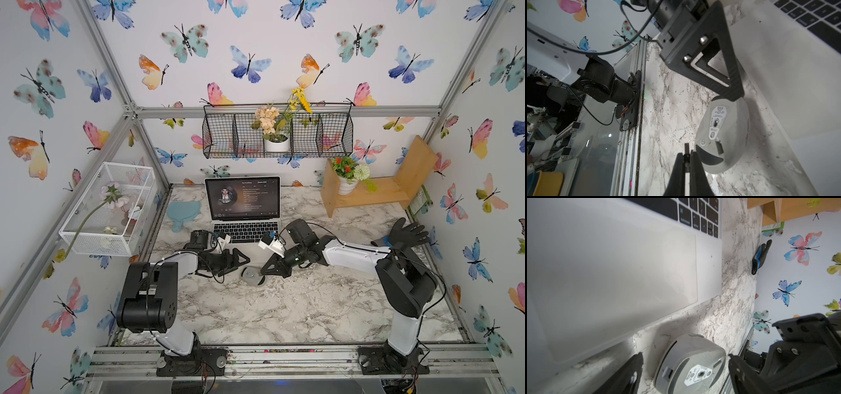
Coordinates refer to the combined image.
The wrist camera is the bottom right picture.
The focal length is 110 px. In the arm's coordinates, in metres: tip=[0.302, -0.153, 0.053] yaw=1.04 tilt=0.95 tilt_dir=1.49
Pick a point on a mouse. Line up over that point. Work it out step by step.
Mouse: pixel (690, 364)
Where the gripper would land: (668, 350)
Offset right in the picture ≈ 0.011 m
Offset up in the picture ≈ -0.011 m
Picture right, in the arm's axes = (cos(yaw), sin(yaw)) = (cos(1.04), sin(1.04)) = (0.506, 0.862)
Picture up, in the arm's axes = (-sin(yaw), cos(yaw)) = (-0.862, 0.506)
Move = offset right × picture right + offset up × picture up = 0.011 × (0.506, 0.862) + (-0.011) × (-0.862, 0.506) = (0.015, 0.004) m
Goal = tip + move = (0.302, -0.153) + (0.015, 0.004) = (0.317, -0.149) m
Length of the move = √(0.015² + 0.004²) = 0.016 m
Already lined up (within 0.02 m)? 0.016 < 0.02, so yes
